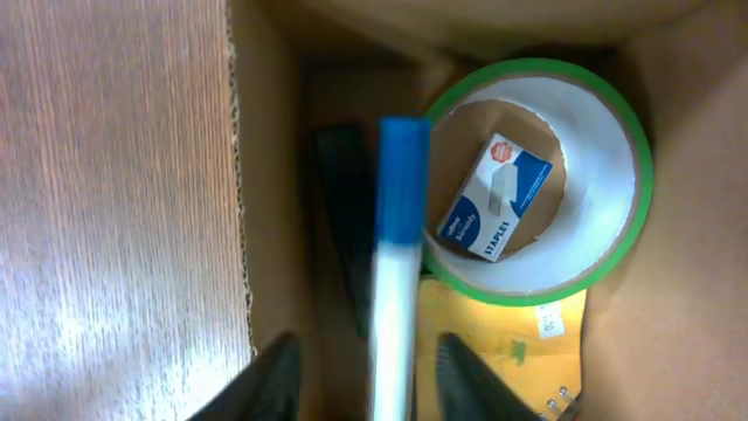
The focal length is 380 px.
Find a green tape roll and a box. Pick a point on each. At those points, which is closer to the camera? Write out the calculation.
Green tape roll: pixel (539, 70), depth ≈ 12.9 cm
Box: pixel (510, 173), depth ≈ 16.9 cm
Comparison: 12.9 < 16.9
Closer to the camera: green tape roll
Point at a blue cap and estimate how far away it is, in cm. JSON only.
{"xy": [403, 132], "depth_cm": 10.2}
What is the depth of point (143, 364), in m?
0.204
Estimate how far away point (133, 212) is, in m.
0.192
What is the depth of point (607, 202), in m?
0.148
